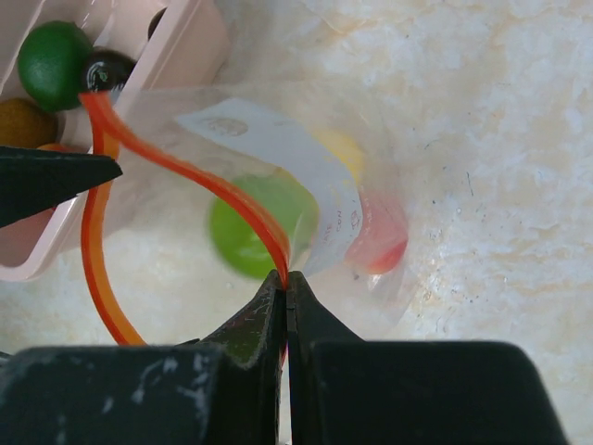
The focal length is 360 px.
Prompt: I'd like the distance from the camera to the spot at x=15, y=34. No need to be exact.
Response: 14 in

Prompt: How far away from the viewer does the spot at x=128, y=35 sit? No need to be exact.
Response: 15 in

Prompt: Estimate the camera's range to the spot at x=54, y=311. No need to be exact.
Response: 17 in

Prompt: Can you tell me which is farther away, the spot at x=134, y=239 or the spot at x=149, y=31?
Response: the spot at x=134, y=239

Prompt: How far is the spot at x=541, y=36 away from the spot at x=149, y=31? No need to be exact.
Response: 15 in

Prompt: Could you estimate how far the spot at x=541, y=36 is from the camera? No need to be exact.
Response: 13 in

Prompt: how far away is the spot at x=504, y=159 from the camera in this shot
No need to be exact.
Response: 14 in

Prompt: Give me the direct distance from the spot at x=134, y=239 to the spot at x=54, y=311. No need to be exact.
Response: 6 in

